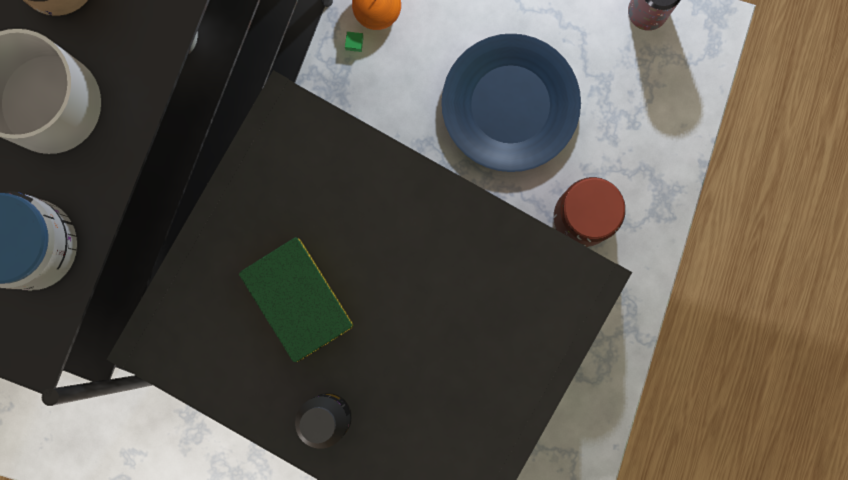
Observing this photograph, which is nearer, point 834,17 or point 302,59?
point 302,59

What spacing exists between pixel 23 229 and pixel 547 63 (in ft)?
2.969

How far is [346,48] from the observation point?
191.3 centimetres

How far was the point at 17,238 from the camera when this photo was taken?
46.15 inches

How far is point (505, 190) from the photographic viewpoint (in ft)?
6.280

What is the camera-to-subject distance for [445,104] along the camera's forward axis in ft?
6.238

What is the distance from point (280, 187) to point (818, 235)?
1489mm

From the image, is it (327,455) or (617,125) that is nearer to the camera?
(327,455)

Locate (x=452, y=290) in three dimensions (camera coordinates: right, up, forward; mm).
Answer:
(27, -47, 1388)

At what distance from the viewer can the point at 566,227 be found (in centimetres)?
179.5

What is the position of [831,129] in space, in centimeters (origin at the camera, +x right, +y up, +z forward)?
(72.6, 19.7, 263.8)

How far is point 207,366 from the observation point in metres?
1.386

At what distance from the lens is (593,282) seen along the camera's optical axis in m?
1.387

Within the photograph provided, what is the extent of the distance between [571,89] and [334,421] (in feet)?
2.538

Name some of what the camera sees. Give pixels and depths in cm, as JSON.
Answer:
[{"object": "plate", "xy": [511, 102], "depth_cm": 191.7}, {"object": "jar", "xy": [590, 211], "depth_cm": 177.7}]

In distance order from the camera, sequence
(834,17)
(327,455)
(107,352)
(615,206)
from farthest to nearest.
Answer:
(834,17), (615,206), (107,352), (327,455)

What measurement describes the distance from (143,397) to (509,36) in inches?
26.03

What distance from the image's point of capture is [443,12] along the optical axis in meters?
1.929
